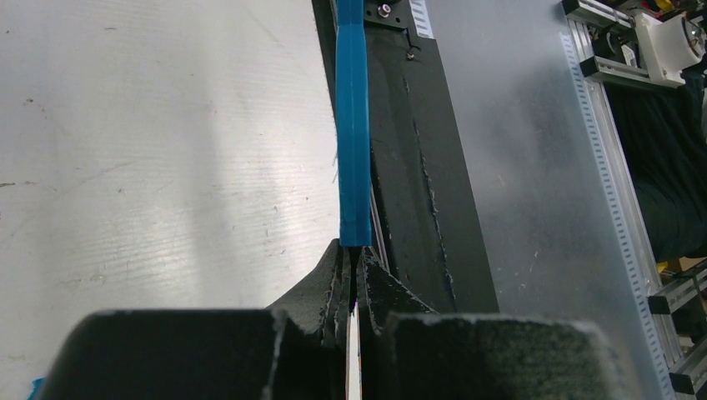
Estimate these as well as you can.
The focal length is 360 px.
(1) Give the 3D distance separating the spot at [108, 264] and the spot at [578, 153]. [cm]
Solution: The distance of the spot at [108, 264] from the spot at [578, 153] is about 63.2 cm.
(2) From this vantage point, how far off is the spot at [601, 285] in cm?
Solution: Looking through the camera, the spot at [601, 285] is about 53.5 cm away.
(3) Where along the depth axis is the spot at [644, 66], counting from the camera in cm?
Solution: As far as I can tell, the spot at [644, 66] is 78.0 cm from the camera.
